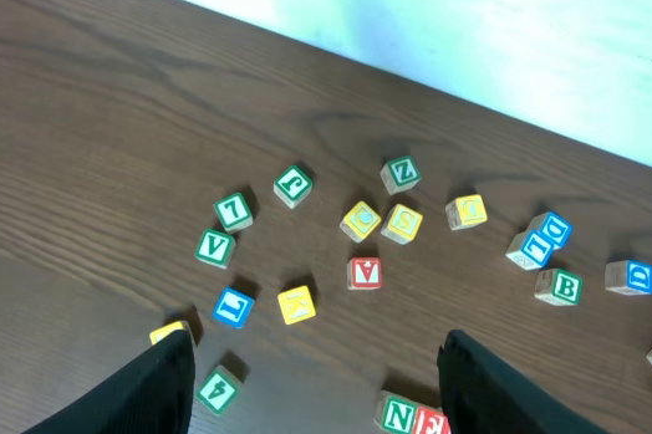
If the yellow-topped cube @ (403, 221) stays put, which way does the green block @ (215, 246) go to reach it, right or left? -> Right
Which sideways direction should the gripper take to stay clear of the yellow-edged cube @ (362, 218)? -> Left
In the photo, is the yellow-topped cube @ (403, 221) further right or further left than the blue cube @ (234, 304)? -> Right
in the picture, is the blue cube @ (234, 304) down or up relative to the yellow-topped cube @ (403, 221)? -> Down
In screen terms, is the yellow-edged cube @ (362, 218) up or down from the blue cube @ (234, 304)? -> Up
